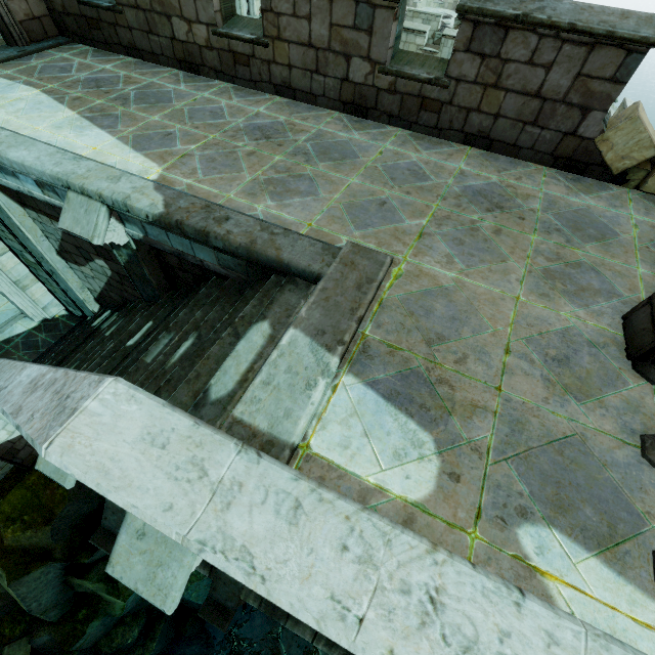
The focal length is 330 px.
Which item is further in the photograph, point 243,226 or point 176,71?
point 176,71

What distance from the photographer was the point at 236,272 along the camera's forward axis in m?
4.32

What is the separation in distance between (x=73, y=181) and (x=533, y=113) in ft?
21.1

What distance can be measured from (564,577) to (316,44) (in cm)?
723

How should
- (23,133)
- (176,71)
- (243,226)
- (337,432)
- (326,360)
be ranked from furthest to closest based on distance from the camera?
(176,71) > (23,133) > (243,226) > (326,360) > (337,432)

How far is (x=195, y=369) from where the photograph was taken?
3172 mm

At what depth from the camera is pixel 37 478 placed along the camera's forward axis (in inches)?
377

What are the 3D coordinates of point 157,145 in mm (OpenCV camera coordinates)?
(-2569, -2739, 4938)

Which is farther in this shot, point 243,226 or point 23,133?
point 23,133

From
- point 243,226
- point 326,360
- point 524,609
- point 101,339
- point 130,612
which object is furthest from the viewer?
point 130,612

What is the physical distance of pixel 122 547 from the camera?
3.06 meters

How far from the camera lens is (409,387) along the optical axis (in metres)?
2.84

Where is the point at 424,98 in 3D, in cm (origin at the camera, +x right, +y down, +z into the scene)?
(155, -367, 526)

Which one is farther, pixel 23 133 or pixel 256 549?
pixel 23 133

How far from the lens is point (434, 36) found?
2086 cm

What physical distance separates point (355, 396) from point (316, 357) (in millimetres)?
467

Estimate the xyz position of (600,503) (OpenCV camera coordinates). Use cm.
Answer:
(198, 128, 238)

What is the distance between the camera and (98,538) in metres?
7.70

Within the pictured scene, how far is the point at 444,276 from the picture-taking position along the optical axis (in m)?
3.65

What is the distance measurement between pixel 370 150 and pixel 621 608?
5.66 metres

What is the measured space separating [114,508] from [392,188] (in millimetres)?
9043

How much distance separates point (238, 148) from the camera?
5.02 m

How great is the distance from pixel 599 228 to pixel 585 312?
1.69m
